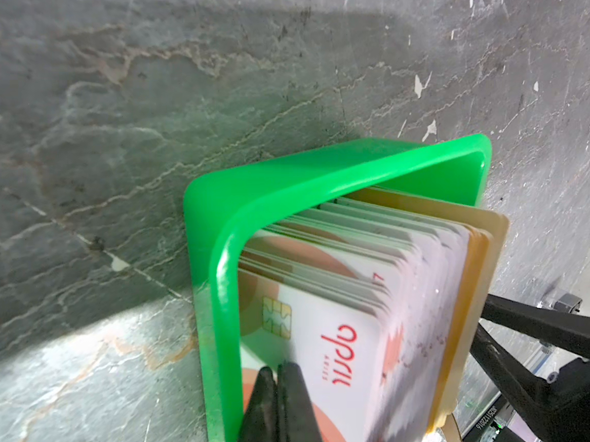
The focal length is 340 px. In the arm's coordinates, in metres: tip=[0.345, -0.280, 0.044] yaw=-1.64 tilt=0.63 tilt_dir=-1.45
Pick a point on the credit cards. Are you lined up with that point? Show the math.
Credit cards: at (348, 325)
Where the gripper would land if it went straight down: (220, 319)
Gap right in the picture ≈ 0.011 m
Gap up in the picture ≈ 0.024 m
Picture right, in the arm's axes = (cos(yaw), sin(yaw)) = (cos(-1.64), sin(-1.64)) = (-0.069, -0.998)
Picture up, in the arm's axes = (-sin(yaw), cos(yaw)) = (0.998, -0.069)
Move = gap right · picture right + gap up · picture up = 0.011 · (-0.069, -0.998) + 0.024 · (0.998, -0.069) = (0.023, -0.013) m
New position = tip + move = (0.345, -0.280) + (0.023, -0.013) = (0.368, -0.293) m
Distance to move = √(0.023² + (-0.013)²) = 0.026 m
Lined up (within 0.02 m)? 0.026 ≥ 0.02, so no
